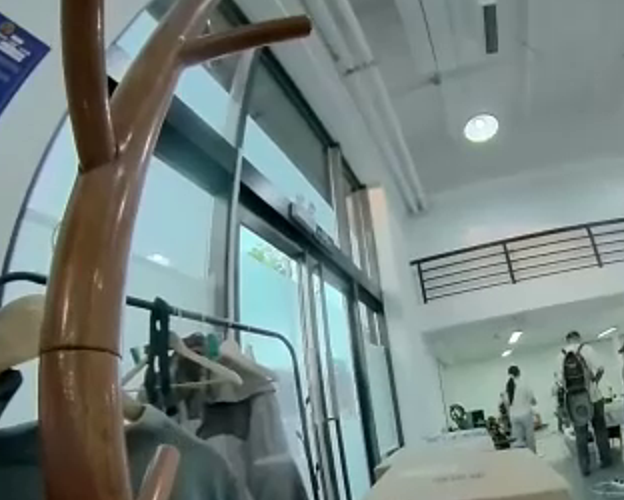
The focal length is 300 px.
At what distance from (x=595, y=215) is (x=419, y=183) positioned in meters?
2.92

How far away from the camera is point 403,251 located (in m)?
4.54

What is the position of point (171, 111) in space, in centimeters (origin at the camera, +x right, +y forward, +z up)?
(-67.5, 149.3, 67.4)

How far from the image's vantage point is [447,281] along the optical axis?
4.38 m

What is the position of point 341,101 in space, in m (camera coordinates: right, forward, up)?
(0.258, 3.511, 1.685)

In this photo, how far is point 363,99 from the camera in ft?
11.93

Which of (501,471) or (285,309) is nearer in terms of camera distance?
(501,471)

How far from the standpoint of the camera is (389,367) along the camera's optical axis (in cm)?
343.7

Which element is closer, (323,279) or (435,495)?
(435,495)

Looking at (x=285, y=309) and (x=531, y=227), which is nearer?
(x=285, y=309)

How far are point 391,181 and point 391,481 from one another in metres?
4.65

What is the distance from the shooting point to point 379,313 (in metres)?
3.64

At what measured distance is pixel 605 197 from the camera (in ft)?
11.96

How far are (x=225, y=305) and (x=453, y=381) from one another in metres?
4.40

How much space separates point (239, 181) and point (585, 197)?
16.757 feet

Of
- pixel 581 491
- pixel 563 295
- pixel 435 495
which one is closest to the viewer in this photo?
pixel 435 495

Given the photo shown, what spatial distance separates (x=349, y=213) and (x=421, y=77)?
1994mm

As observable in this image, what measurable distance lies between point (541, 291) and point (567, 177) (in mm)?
2151

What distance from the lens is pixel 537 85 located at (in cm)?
340.7

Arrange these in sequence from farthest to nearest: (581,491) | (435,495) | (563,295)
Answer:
(563,295) → (581,491) → (435,495)

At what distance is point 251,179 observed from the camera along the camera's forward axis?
1.96m

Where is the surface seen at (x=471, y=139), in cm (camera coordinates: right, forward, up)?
(221.9, 423.4, 178.9)

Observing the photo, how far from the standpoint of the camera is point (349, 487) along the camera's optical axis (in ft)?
5.67
